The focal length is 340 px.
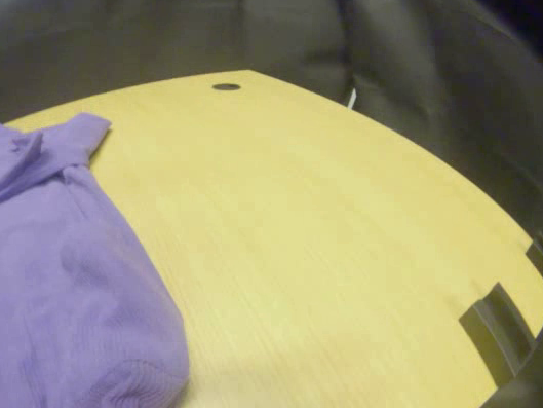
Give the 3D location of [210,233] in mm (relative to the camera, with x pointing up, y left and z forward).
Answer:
(-26, 47, 252)

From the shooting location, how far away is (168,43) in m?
0.637

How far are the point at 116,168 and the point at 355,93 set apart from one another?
2.430ft

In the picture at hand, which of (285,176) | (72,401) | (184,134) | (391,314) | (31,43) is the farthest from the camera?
(31,43)

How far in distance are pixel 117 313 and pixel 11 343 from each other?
0.257 ft

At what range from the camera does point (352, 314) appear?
0.207 meters

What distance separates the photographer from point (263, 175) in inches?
13.09

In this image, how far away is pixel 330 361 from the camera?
176mm

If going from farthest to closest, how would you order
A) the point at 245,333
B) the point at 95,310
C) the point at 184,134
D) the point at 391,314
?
the point at 184,134
the point at 391,314
the point at 245,333
the point at 95,310

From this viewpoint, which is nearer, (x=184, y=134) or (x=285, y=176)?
(x=285, y=176)

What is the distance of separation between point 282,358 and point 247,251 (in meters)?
0.095

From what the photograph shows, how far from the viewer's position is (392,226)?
0.293m

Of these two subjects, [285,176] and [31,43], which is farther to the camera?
[31,43]

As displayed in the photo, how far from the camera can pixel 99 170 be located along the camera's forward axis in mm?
324

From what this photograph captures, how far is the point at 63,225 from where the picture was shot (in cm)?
22.8

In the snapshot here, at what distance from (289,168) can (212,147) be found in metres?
0.095

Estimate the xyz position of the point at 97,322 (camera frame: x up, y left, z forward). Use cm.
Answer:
(-7.3, 9.3, 15.0)

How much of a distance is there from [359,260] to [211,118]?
0.312 metres

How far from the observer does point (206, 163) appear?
34.3cm

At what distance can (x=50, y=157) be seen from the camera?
28.3 cm

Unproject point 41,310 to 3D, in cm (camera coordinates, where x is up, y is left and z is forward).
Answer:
(-7.5, 14.4, 16.0)

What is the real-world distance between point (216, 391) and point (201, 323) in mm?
49

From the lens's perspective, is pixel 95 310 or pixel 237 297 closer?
pixel 95 310
